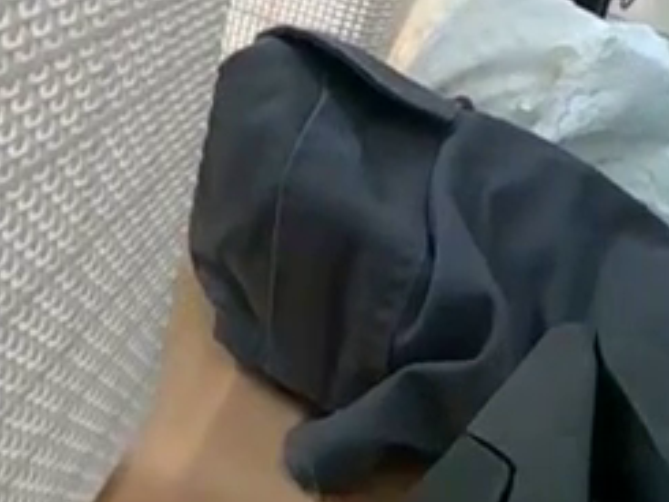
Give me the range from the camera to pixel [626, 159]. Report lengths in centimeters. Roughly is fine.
45 centimetres
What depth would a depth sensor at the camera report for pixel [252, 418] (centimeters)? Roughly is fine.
34 centimetres
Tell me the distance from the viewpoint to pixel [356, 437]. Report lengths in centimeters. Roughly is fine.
30 centimetres
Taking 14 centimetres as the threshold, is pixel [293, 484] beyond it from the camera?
yes
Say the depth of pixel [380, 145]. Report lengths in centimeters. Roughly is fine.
33 centimetres
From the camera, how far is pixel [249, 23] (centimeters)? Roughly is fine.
40 centimetres
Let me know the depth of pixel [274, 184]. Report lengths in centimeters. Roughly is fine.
31 centimetres
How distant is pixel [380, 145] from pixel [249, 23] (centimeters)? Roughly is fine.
11 centimetres
